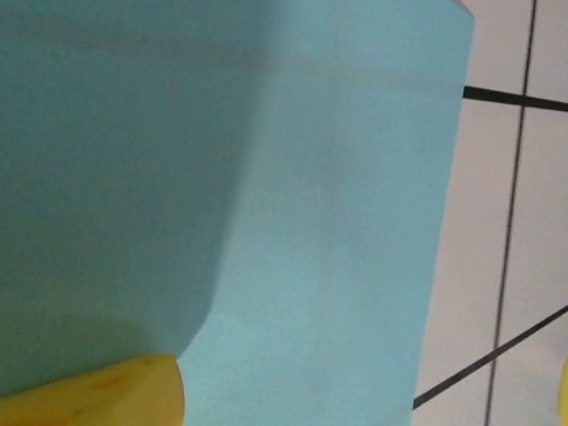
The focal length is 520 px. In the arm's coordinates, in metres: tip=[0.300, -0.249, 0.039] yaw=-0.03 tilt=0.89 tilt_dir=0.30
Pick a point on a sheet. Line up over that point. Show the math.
Sheet: at (193, 136)
Going straight down, the gripper lands at: (261, 328)
Error right in the picture ≈ -0.013 m
Error up in the picture ≈ 0.043 m
Picture right, in the arm's axes = (cos(yaw), sin(yaw)) = (cos(-0.03), sin(-0.03)) = (1.000, -0.030)
Picture up, in the arm's axes = (-sin(yaw), cos(yaw)) = (0.030, 1.000)
Move = error right × picture right + error up × picture up = -0.013 × (1.000, -0.030) + 0.043 × (0.030, 1.000) = (-0.012, 0.043) m
New position = tip + move = (0.300, -0.249) + (-0.012, 0.043) = (0.288, -0.206) m
Length of the move = √((-0.012)² + 0.043²) = 0.045 m
Lined up to begin with (within 0.02 m)? 0.045 ≥ 0.02, so no
